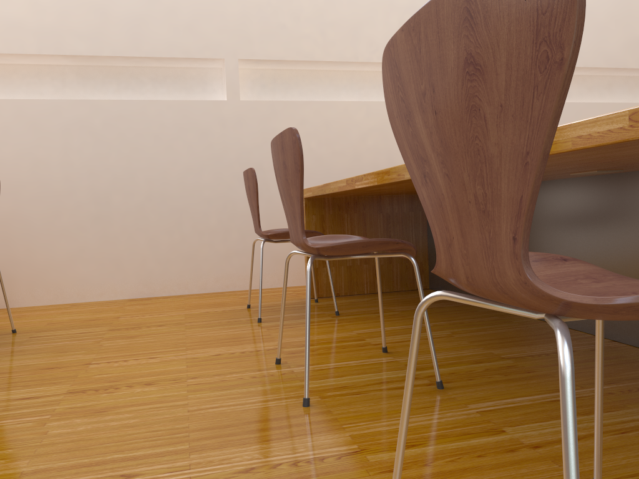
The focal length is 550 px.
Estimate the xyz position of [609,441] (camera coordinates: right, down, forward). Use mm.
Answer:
(569, 395, 1084)

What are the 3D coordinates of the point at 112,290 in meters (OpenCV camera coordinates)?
(-1.26, 0.31, 3.36)

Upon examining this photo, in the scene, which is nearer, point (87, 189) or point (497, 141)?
point (497, 141)

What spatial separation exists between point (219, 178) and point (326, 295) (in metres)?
1.05

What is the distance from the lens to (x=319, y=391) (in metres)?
1.47

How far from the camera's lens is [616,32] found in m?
4.16

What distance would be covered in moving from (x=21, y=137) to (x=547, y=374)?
3.06m

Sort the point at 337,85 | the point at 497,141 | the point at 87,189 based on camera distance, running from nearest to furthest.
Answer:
the point at 497,141, the point at 87,189, the point at 337,85

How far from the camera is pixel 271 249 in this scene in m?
3.59

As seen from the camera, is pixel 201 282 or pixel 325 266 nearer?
pixel 325 266

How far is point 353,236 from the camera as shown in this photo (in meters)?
1.77

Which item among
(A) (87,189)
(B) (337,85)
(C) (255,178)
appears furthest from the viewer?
(B) (337,85)

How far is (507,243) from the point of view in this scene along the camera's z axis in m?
0.53

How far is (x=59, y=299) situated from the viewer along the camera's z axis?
329 cm

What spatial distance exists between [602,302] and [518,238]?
9 cm

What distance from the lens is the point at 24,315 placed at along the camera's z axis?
9.65 feet

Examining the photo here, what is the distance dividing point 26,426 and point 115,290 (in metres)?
2.14

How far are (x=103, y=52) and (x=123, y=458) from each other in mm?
2837

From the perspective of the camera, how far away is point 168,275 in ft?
11.3

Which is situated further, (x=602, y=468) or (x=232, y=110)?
(x=232, y=110)

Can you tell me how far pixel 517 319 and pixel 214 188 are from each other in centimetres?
202

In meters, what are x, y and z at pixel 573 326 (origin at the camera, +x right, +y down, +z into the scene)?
(0.94, 0.32, 2.04)

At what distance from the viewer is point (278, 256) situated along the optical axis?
3602 mm
